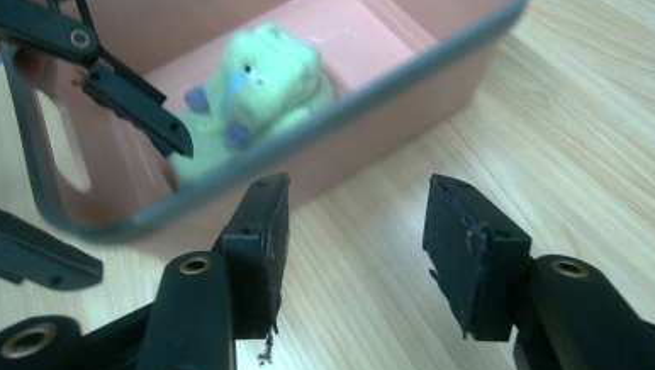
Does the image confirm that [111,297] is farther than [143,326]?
Yes

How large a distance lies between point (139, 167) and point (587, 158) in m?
0.302

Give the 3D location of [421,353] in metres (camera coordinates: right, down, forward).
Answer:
(0.050, 0.090, 0.196)

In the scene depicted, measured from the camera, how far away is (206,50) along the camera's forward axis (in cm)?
30.9

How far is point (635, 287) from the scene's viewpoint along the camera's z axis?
19.9cm

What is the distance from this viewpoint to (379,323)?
0.205 meters

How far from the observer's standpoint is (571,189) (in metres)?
0.227

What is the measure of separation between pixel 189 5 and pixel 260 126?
0.451ft

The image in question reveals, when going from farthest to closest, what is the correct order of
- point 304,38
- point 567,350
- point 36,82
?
point 304,38 → point 36,82 → point 567,350

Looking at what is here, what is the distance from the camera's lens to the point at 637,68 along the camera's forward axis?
0.853 feet

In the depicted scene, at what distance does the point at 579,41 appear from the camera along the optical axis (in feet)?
0.904

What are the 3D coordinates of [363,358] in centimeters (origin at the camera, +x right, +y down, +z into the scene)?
(2.0, 9.4, 19.9)

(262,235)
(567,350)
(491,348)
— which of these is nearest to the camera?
(567,350)

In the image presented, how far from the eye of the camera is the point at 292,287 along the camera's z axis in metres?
0.219

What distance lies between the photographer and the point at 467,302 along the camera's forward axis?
0.258 ft

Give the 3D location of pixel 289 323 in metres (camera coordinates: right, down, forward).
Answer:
(-0.022, 0.079, 0.211)

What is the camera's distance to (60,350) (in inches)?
2.08

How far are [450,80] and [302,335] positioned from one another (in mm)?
167

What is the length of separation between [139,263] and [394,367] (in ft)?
0.555

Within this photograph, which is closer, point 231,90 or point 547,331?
point 547,331

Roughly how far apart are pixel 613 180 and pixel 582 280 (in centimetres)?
20.8

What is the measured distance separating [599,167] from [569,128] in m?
0.032

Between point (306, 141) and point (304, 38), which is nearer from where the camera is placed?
point (306, 141)
